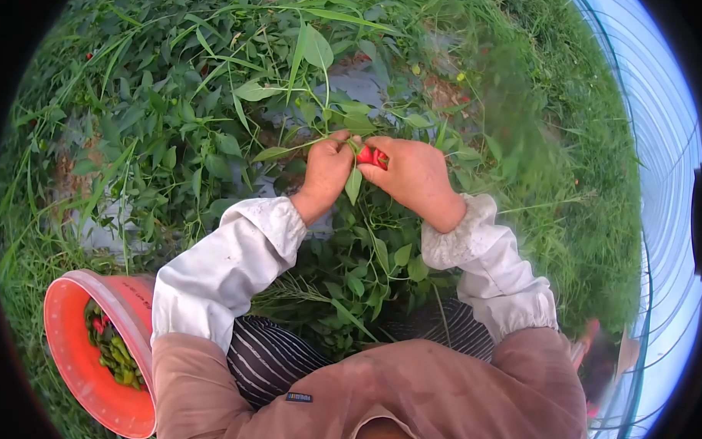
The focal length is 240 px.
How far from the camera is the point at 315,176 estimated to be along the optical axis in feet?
1.028

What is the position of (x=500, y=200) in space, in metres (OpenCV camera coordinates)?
(0.406, -0.054, 0.549)

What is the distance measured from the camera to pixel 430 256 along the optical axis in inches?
11.14

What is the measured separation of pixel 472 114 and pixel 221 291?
2.998ft

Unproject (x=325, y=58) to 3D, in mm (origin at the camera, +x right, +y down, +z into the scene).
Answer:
(-32, -201, 244)

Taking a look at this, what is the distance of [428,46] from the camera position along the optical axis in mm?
650

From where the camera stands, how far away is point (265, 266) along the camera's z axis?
26.9 centimetres

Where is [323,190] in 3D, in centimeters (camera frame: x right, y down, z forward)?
(-3.6, -3.8, 30.8)

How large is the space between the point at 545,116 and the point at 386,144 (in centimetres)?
126.3

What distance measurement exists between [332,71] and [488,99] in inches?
20.86

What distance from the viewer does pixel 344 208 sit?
395 mm

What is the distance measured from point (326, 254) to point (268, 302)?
18.3 cm

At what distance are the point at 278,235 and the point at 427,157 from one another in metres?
0.202

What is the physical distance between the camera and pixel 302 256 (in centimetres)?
51.0

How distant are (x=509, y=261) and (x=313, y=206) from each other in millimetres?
268

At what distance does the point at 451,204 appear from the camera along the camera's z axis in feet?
0.858

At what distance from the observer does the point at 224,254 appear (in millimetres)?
237

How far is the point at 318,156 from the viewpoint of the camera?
12.36 inches
